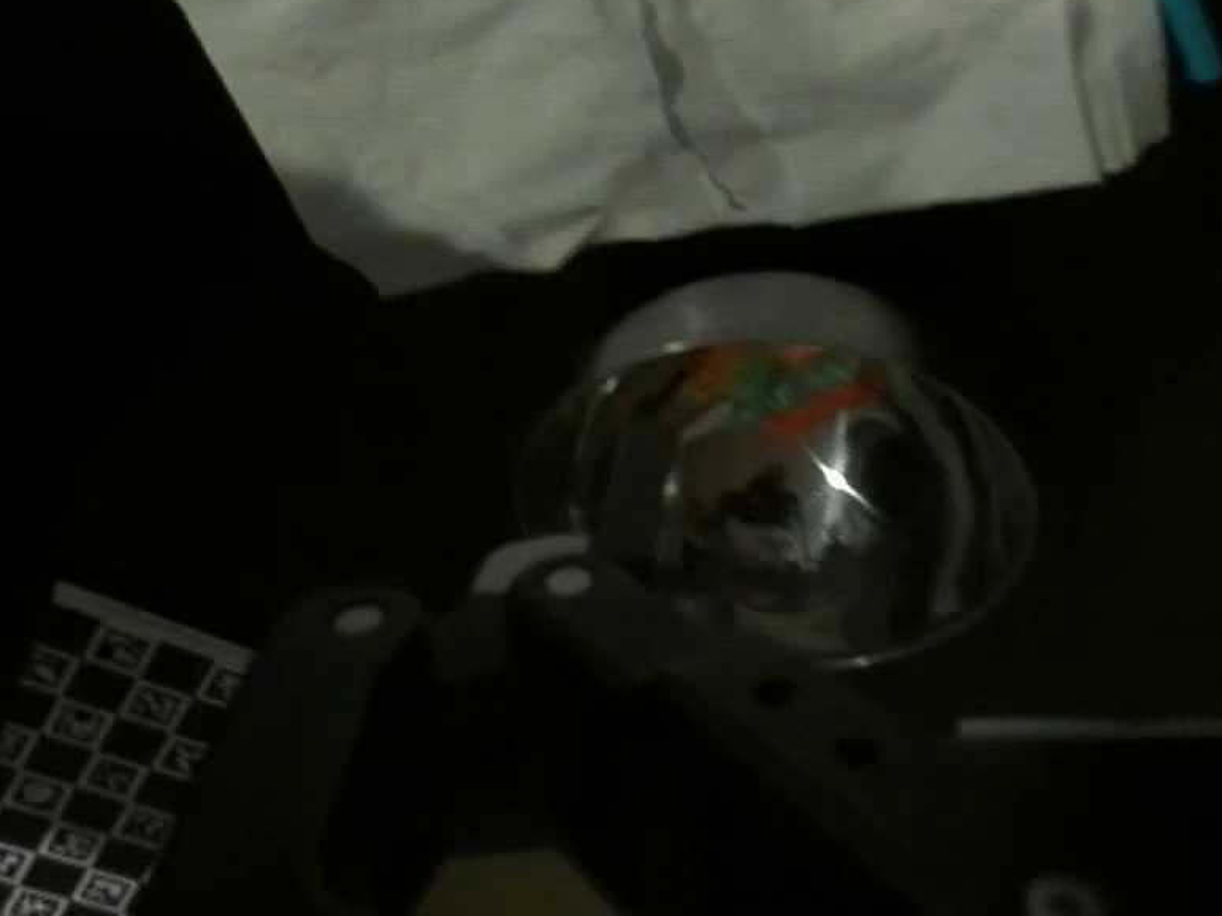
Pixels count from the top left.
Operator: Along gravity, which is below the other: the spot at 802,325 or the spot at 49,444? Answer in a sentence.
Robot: Of the spot at 802,325 and the spot at 49,444, the spot at 49,444 is lower.
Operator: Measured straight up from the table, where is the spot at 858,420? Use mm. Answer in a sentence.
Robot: The spot at 858,420 is 19 millimeters above the table.
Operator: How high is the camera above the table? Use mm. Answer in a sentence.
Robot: The camera is 234 millimeters above the table.
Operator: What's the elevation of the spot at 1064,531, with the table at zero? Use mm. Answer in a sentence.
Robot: The spot at 1064,531 is 0 millimeters above the table.
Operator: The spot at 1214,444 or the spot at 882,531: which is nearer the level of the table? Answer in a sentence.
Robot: The one that's lower is the spot at 1214,444.
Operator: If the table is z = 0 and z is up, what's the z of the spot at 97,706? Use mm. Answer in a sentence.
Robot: The spot at 97,706 is 25 millimeters above the table.
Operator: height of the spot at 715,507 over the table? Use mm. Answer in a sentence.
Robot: Measured up from the table, the spot at 715,507 is at 39 millimeters.
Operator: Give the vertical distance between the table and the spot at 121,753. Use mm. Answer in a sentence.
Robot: The spot at 121,753 is 32 millimeters above the table.
